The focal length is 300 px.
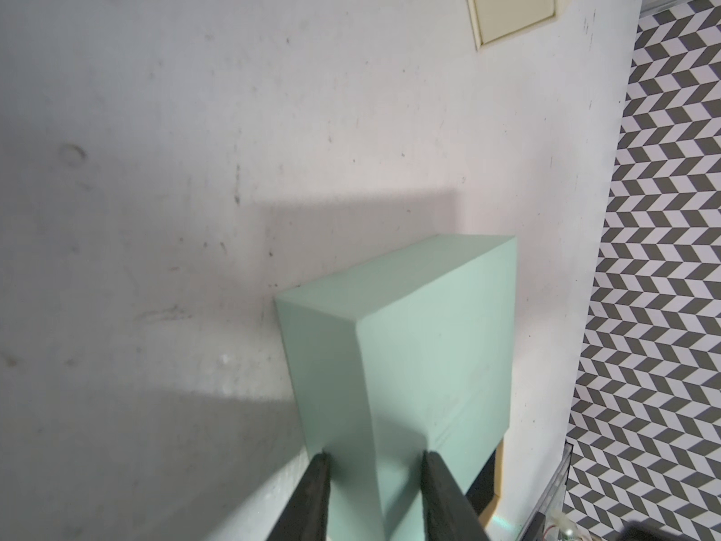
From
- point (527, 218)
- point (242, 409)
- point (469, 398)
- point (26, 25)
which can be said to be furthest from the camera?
point (527, 218)

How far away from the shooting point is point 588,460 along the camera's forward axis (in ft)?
1.93

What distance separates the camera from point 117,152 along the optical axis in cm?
5.9

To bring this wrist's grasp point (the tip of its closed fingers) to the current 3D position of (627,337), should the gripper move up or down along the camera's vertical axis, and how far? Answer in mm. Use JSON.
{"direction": "down", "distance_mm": 57}

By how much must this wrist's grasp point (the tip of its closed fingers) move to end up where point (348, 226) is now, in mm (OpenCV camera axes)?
(-2, -68, 11)

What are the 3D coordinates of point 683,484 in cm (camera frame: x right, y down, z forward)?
(54.4, 33.8, 50.6)

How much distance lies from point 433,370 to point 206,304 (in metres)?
0.07

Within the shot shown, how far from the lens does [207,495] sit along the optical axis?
7.9 centimetres

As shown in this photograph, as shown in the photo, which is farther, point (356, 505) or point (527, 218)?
point (527, 218)

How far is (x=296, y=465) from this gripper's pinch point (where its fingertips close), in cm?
2.3

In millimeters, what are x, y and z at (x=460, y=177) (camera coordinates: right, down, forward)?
(51, -44, 158)

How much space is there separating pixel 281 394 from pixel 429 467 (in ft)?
0.15

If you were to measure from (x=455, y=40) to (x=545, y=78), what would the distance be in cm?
13.5

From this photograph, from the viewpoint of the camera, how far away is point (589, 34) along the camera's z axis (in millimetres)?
304

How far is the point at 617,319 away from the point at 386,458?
658 mm

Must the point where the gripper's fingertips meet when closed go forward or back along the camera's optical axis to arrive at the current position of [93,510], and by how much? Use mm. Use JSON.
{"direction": "back", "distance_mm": 32}

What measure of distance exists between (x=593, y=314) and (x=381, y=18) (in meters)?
0.65

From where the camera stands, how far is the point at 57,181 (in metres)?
0.05

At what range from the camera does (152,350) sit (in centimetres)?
6.6

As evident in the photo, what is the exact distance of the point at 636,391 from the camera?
0.54 m

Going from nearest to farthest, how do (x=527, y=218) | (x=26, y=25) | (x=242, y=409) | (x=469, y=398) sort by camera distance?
(x=26, y=25) < (x=242, y=409) < (x=469, y=398) < (x=527, y=218)

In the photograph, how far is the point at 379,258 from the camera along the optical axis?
116 mm

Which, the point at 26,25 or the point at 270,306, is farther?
the point at 270,306

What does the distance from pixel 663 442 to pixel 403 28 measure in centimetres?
74.1

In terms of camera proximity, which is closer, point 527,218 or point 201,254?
point 201,254

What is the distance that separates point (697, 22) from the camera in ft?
1.61

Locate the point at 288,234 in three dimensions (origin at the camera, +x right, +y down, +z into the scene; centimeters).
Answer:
(-2.1, -0.9, 8.7)
